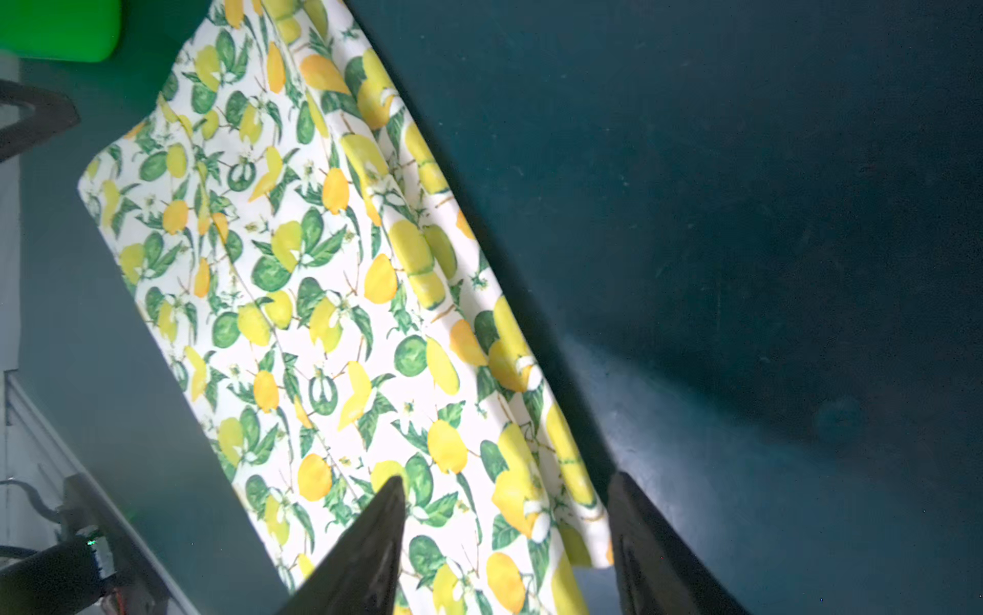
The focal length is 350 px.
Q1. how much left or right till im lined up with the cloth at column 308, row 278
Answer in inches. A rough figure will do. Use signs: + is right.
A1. -4

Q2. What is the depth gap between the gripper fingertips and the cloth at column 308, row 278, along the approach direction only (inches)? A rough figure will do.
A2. 4

